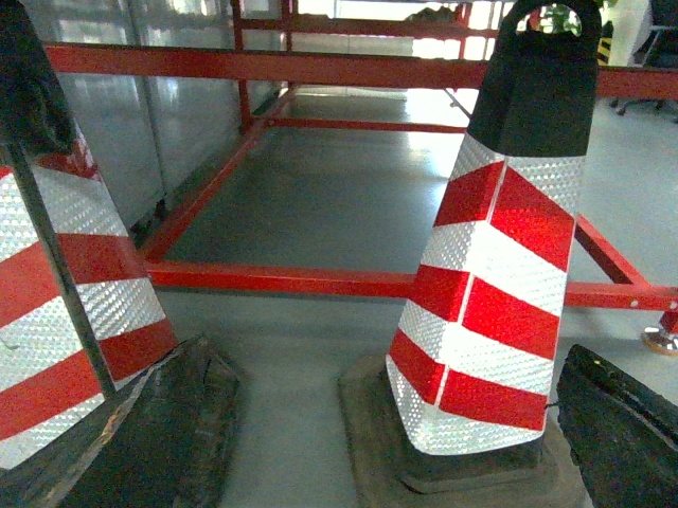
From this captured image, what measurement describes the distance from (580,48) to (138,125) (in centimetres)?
107.0

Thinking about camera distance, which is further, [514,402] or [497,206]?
[514,402]

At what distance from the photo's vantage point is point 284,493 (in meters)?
0.64

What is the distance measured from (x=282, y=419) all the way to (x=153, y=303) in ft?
1.02

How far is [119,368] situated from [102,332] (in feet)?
0.18

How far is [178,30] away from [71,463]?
60.61 inches

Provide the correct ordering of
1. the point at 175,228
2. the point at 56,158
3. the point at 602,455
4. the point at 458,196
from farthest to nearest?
the point at 175,228 > the point at 458,196 > the point at 56,158 > the point at 602,455

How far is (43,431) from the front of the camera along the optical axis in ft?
1.61

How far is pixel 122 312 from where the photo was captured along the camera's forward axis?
51.8cm

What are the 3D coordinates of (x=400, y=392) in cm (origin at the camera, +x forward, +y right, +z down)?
(65.3, 7.9, 19.5)

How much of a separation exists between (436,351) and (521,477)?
0.891 feet

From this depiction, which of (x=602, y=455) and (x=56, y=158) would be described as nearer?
(x=602, y=455)

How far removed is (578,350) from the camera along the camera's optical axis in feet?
0.31

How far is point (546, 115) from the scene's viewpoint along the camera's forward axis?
419mm

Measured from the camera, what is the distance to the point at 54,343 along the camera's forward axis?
0.45 meters

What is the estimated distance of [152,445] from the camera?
0.252ft

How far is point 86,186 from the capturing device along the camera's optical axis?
18.00 inches

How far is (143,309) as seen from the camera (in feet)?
1.84

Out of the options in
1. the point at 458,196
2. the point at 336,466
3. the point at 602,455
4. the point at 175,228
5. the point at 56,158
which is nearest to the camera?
the point at 602,455

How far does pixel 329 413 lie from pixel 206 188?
31.01 inches

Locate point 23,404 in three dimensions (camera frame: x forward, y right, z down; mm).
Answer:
(477, -362, 157)

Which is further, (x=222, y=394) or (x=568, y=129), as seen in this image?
(x=222, y=394)

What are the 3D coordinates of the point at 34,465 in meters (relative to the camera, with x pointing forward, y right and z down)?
(0.062, -0.045, 0.029)
